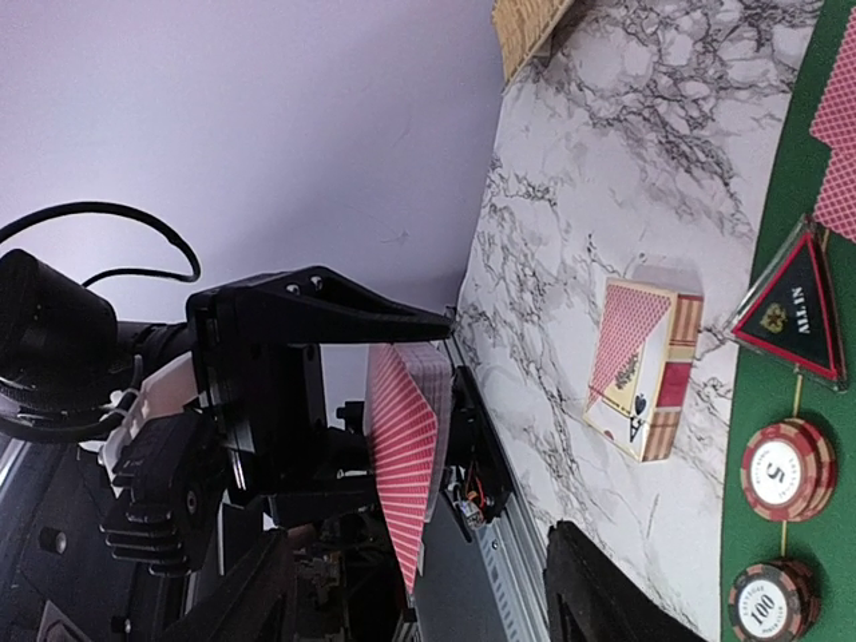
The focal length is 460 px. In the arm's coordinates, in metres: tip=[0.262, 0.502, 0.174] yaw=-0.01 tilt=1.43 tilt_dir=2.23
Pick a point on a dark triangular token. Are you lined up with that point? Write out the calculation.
Dark triangular token: pixel (785, 320)
Spot straight below the gripper: (799, 488)
Gap right in the image ≈ 0.008 m (measured parallel to the ground, though from here the point appears left of the landing spot)
Gap up in the image ≈ 0.066 m
Image right, in the arm's axes = (cos(yaw), sin(yaw)) = (cos(-0.01), sin(-0.01)) = (1.000, -0.010)
Image up, in the arm's axes = (-sin(yaw), cos(yaw)) = (0.010, 1.000)
Move = gap right × image right + gap up × image up = 0.008 × (1.000, -0.010) + 0.066 × (0.010, 1.000) = (0.009, 0.066) m
Target = tip + move = (0.262, 0.502) + (0.009, 0.066) = (0.271, 0.568) m
Distance to move = √(0.009² + 0.066²) = 0.067 m
Lined up (within 0.02 m)? 0.067 ≥ 0.02, so no
